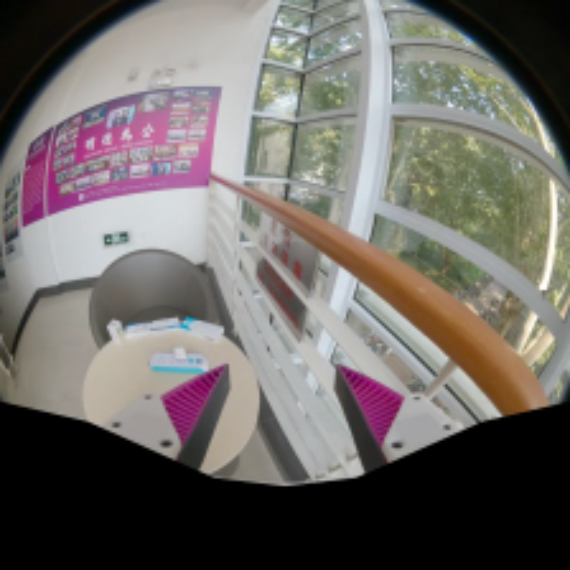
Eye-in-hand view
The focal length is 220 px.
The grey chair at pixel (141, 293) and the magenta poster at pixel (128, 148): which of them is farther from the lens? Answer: The magenta poster.
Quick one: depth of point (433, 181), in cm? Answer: Approx. 100.7 centimetres.
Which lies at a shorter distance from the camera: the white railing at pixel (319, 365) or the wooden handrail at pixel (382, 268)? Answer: The wooden handrail.
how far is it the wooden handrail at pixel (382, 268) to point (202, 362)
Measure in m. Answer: Approx. 0.561 metres.
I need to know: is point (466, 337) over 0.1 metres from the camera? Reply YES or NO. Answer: YES.
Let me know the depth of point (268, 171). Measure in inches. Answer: Approx. 95.7 inches.
